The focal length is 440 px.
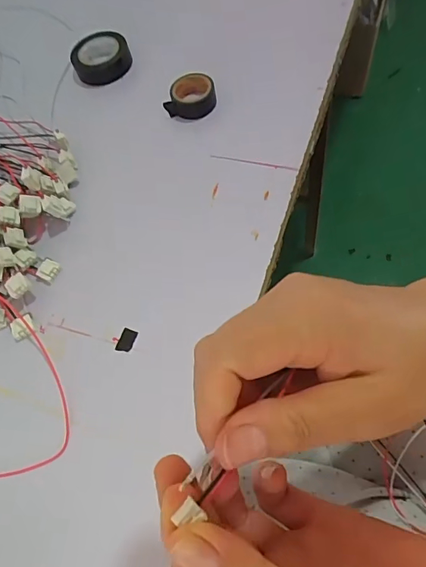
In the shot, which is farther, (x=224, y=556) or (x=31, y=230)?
(x=31, y=230)

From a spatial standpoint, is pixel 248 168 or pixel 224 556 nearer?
pixel 224 556

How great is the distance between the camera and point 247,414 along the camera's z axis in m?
0.16

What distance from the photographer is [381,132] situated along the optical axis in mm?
1553

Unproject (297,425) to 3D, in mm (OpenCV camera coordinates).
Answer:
(30, 51, 161)

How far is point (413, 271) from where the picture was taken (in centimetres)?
124.1

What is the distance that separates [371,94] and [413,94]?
0.15 m

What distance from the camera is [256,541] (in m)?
0.20

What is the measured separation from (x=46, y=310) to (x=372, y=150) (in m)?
1.51

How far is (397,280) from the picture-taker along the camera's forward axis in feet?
4.08

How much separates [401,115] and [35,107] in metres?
1.43

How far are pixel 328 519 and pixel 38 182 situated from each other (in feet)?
1.05

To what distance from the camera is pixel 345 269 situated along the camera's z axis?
1.23 m

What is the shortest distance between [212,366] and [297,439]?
0.135 feet

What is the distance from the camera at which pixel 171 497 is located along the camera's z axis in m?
0.16

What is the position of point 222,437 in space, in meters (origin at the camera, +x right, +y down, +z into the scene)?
(0.003, 0.055, 0.158)

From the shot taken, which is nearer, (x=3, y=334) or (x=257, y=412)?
(x=257, y=412)

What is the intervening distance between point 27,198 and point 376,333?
305 millimetres

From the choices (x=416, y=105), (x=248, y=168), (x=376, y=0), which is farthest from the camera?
(x=416, y=105)

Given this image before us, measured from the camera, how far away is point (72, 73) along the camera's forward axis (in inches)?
18.62

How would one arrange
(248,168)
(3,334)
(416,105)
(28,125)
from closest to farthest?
(3,334) < (248,168) < (28,125) < (416,105)

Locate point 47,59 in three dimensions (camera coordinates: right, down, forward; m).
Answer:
(-0.179, -0.243, 0.480)

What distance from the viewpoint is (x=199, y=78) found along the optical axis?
419mm
